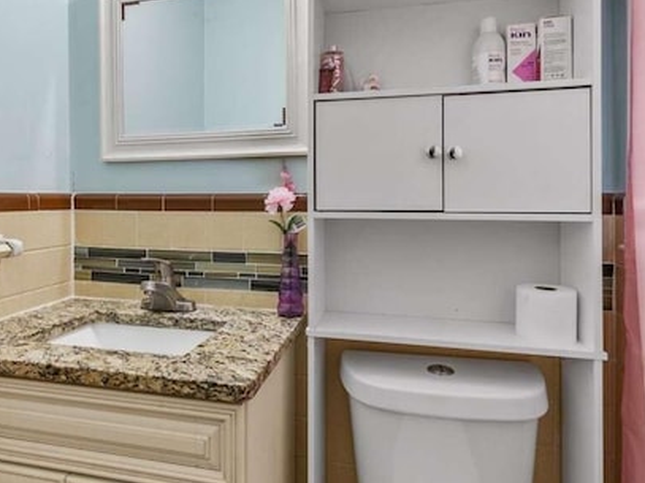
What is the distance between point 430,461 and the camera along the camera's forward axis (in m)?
1.08

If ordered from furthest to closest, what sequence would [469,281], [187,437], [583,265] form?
[469,281] > [583,265] > [187,437]

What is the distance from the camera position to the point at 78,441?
89cm

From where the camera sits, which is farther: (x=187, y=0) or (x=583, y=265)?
(x=187, y=0)

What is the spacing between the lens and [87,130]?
4.56ft

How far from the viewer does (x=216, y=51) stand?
4.30 ft

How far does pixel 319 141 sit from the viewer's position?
1071mm

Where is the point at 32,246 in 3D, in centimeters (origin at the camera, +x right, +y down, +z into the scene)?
(-79, 1, 125)

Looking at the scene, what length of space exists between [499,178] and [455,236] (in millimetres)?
250

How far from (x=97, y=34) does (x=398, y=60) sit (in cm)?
90

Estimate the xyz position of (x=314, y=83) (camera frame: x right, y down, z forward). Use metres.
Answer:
(-0.02, -0.37, 1.10)

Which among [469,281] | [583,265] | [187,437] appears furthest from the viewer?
[469,281]

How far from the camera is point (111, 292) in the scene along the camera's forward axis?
1.41 meters

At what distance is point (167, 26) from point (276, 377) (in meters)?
1.03

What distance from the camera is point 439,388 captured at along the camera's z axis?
3.49 ft

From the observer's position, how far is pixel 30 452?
899mm

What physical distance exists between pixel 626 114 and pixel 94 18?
1.44 metres

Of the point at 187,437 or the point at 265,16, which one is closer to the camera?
the point at 187,437

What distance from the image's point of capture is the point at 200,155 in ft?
4.35

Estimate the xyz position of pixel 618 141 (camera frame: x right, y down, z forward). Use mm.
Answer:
(677, -236, 1190)

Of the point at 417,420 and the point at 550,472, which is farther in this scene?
the point at 550,472

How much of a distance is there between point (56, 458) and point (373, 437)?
65 centimetres

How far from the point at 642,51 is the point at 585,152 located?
8.8 inches
